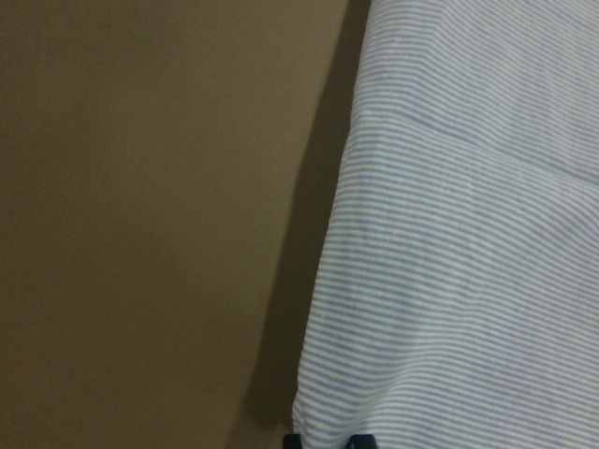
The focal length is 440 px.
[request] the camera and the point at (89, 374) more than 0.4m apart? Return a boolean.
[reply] false
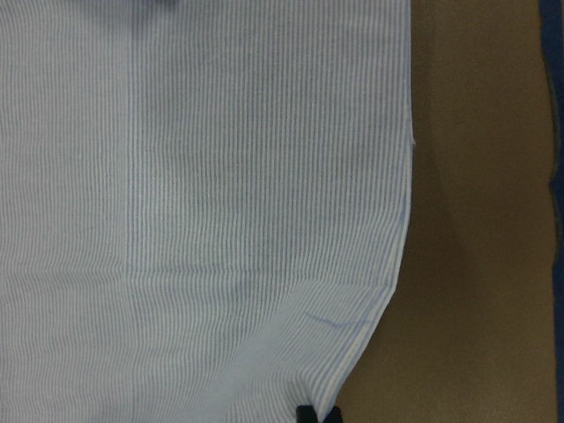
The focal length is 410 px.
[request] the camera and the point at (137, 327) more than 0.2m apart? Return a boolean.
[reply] true
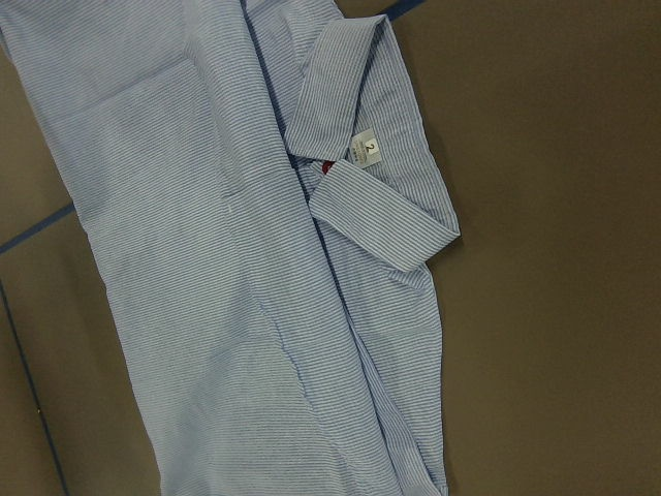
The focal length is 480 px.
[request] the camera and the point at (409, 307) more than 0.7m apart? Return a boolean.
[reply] false
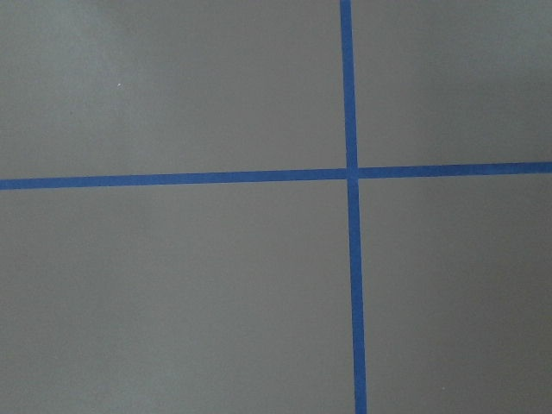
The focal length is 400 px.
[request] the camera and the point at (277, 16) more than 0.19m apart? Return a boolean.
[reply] true
